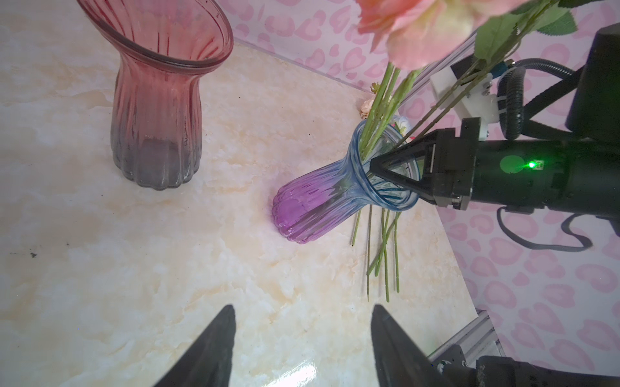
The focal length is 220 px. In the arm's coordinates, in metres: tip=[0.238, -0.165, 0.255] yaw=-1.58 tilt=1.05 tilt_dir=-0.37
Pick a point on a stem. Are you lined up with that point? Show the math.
Stem: pixel (358, 224)
Spot straight below the gripper: (199, 317)
Offset right in the picture ≈ 0.300 m
Offset up in the picture ≈ 0.170 m
Picture right, in the arm's axes = (cos(yaw), sin(yaw)) = (cos(-1.58), sin(-1.58)) = (-0.009, -1.000)
Picture up, in the arm's axes = (-sin(yaw), cos(yaw)) = (1.000, -0.009)
Move = offset right · picture right + offset up · picture up = 0.300 · (-0.009, -1.000) + 0.170 · (1.000, -0.009) = (0.167, -0.302) m
Target = tip + move = (0.238, -0.165) + (0.167, -0.302) = (0.405, -0.467) m
Length of the move = √(0.167² + (-0.302)²) = 0.345 m
Lined up (within 0.02 m)? 0.345 ≥ 0.02, so no
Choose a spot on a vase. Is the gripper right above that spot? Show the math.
Vase: pixel (171, 38)
Spot straight below the gripper: (199, 317)
Offset right in the picture ≈ -0.095 m
Offset up in the picture ≈ 0.211 m
Picture right, in the arm's axes = (cos(yaw), sin(yaw)) = (cos(-1.58), sin(-1.58)) = (-0.009, -1.000)
Picture up, in the arm's axes = (-sin(yaw), cos(yaw)) = (1.000, -0.009)
Move = offset right · picture right + offset up · picture up = -0.095 · (-0.009, -1.000) + 0.211 · (1.000, -0.009) = (0.212, 0.093) m
Target = tip + move = (0.238, -0.165) + (0.212, 0.093) = (0.450, -0.072) m
Length of the move = √(0.212² + 0.093²) = 0.232 m
Lined up (within 0.02 m)? 0.232 ≥ 0.02, so no
